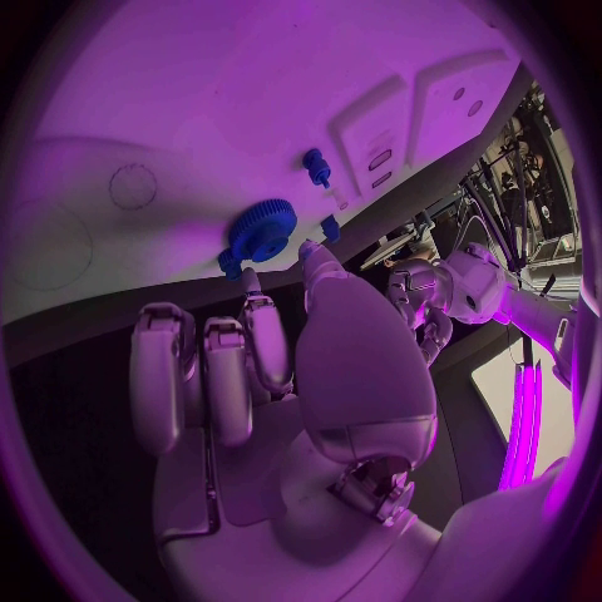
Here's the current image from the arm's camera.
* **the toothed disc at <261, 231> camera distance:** 12.3 centimeters
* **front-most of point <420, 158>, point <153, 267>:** Point <153, 267>
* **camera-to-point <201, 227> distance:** 10.2 centimeters
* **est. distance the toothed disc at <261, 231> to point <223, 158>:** 5.7 centimeters
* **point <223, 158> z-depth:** 6.9 centimeters
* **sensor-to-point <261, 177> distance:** 9.4 centimeters
